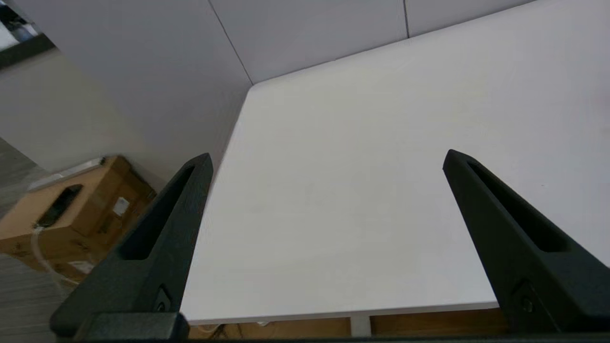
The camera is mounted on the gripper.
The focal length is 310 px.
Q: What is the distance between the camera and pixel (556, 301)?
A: About 6.7 cm.
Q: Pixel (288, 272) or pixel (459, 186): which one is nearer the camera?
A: It's pixel (459, 186).
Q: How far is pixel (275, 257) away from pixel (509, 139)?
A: Approximately 35.8 cm.
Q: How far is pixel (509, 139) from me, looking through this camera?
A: The depth is 41.9 cm.
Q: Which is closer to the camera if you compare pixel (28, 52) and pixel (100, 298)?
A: Pixel (100, 298), by the look of it.
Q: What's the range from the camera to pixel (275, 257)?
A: Somewhere near 41.4 cm.
